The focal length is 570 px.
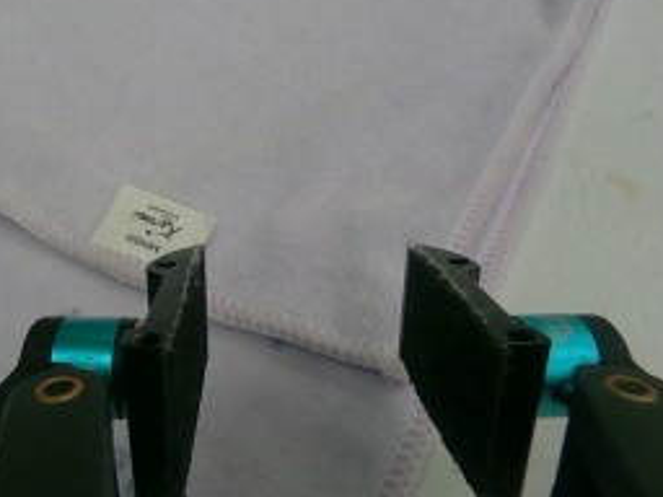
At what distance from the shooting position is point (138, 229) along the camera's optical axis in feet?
0.495

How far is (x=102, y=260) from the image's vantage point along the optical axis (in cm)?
14.3

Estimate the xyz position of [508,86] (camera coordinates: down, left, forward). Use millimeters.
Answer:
(-52, -56, 195)

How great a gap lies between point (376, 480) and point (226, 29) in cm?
16.8

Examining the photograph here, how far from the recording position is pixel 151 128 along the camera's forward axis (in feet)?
0.579

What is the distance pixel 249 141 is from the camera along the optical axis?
0.571 ft

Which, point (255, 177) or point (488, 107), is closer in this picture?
point (255, 177)

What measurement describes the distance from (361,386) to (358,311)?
0.064ft

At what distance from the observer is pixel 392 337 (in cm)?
13.5

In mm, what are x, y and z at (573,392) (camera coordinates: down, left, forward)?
(18, -29, 74)

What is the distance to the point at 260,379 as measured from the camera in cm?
12.7

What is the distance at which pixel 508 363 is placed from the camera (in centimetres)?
7.2

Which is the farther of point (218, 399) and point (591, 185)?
point (591, 185)

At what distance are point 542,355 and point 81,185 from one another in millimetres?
137

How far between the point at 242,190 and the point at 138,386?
100 millimetres

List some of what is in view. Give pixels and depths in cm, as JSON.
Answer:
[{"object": "label", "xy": [151, 223], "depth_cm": 15.2}]

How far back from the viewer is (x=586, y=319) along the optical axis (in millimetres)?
88

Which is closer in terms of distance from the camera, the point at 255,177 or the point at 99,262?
the point at 99,262
